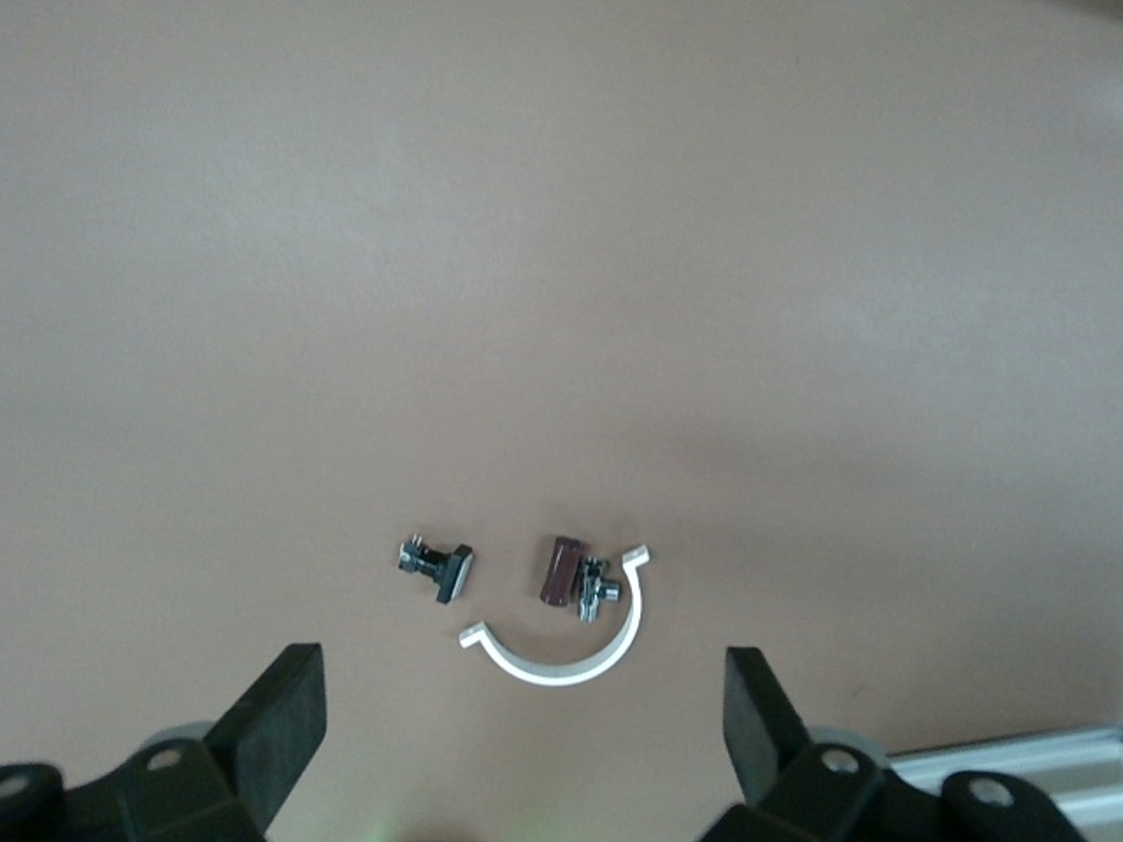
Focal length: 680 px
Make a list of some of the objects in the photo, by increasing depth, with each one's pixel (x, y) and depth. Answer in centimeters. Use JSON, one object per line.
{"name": "black metal connector", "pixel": [448, 572], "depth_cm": 63.6}
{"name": "white curved plastic part", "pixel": [583, 670], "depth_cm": 66.0}

